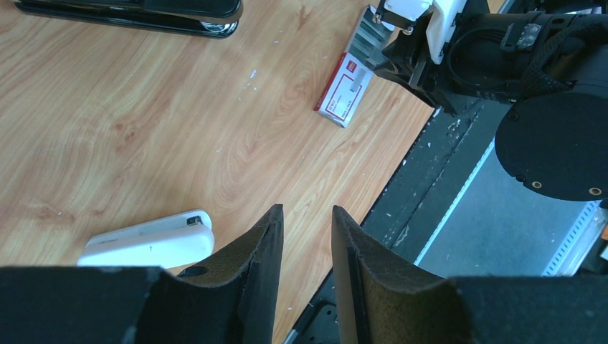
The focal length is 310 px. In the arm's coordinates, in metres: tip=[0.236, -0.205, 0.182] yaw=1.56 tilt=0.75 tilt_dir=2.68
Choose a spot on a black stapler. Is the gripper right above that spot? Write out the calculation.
Black stapler: pixel (206, 18)
Going straight down, the gripper lands at: (239, 153)
Error right in the image ≈ -0.032 m
Error up in the image ≈ 0.107 m
Image right, in the arm's axes = (cos(yaw), sin(yaw)) = (cos(1.56), sin(1.56)) = (0.011, 1.000)
Image up, in the arm's axes = (-sin(yaw), cos(yaw)) = (-1.000, 0.011)
Move = error right × image right + error up × image up = -0.032 × (0.011, 1.000) + 0.107 × (-1.000, 0.011) = (-0.107, -0.031) m
Target = tip + move = (0.236, -0.205) + (-0.107, -0.031) = (0.129, -0.236) m
Length of the move = √((-0.107)² + (-0.031)²) = 0.111 m
Lined up (within 0.02 m)? 0.111 ≥ 0.02, so no
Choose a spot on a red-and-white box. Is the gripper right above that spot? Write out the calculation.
Red-and-white box: pixel (353, 73)
Going straight down, the gripper lands at: (239, 153)
Error right in the image ≈ 0.119 m
Error up in the image ≈ 0.081 m
Image right, in the arm's axes = (cos(yaw), sin(yaw)) = (cos(1.56), sin(1.56)) = (0.011, 1.000)
Image up, in the arm's axes = (-sin(yaw), cos(yaw)) = (-1.000, 0.011)
Move = error right × image right + error up × image up = 0.119 × (0.011, 1.000) + 0.081 × (-1.000, 0.011) = (-0.080, 0.120) m
Target = tip + move = (0.236, -0.205) + (-0.080, 0.120) = (0.156, -0.085) m
Length of the move = √((-0.080)² + 0.120²) = 0.144 m
Lined up (within 0.02 m)? 0.144 ≥ 0.02, so no
